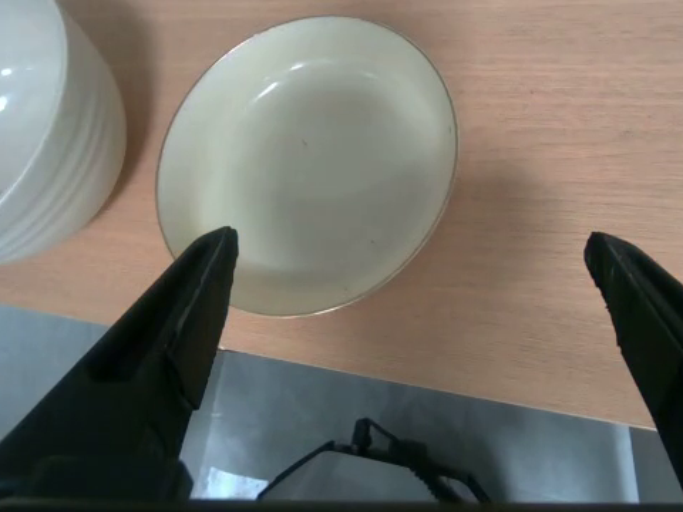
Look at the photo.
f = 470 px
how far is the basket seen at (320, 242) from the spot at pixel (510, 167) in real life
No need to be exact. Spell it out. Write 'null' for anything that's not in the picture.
null
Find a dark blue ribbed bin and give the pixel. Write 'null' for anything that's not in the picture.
null
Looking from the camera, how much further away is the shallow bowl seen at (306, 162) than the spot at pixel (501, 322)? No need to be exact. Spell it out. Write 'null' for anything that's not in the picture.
Forty-nine millimetres
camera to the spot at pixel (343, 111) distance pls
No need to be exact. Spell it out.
Two hundred fifty-six millimetres
